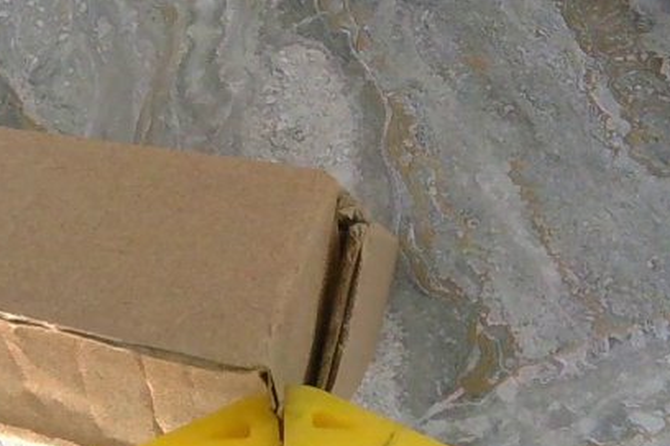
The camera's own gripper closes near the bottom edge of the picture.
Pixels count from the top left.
Along the gripper's own axes, the box located at [76, 295] is offset from the fingertips by 29 mm left, 18 mm up and 7 mm forward.
